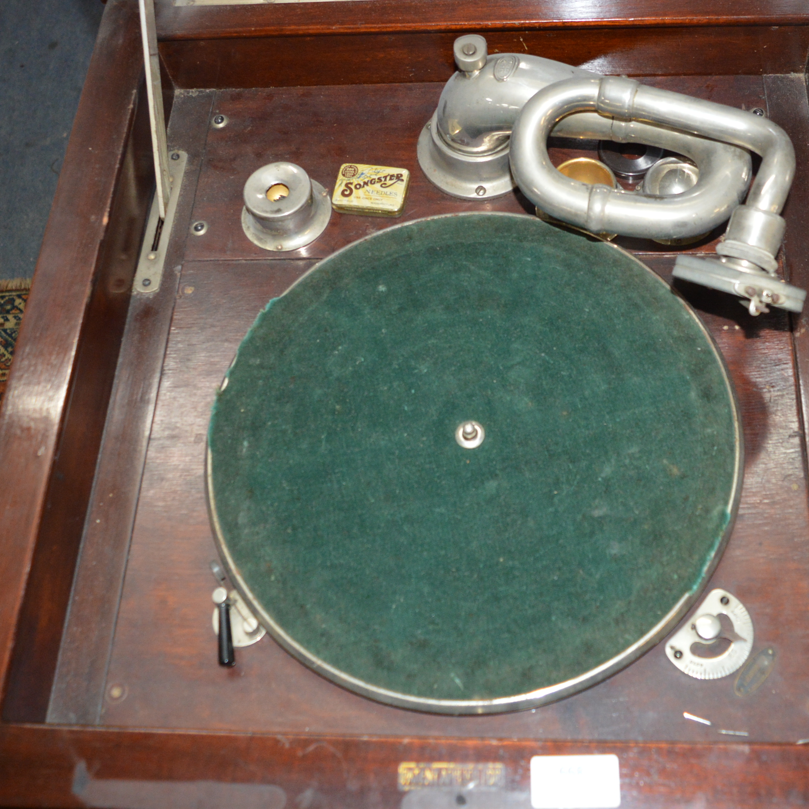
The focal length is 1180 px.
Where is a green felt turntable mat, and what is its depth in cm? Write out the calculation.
Position in the image: (486, 513)
Edge pixels: (213, 513), (733, 412)
Size in the image = sqrt((733 - 213)**2 + (513 - 412)**2) = 530 px
True size ~ 28.5 cm
Depth = focal length * true size / size in the image = 1180 * 28.5 / 530 = 63.5 cm
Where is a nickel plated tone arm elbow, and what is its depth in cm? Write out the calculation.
Position in the image: (622, 118)
Edge pixels: (442, 94), (784, 224)
Size in the image = sqrt((784 - 442)**2 + (224 - 94)**2) = 366 px
True size ~ 20.0 cm
Depth = focal length * true size / size in the image = 1180 * 20.0 / 366 = 64.5 cm
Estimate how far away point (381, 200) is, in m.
0.725
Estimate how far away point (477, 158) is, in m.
0.722
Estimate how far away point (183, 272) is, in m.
0.721
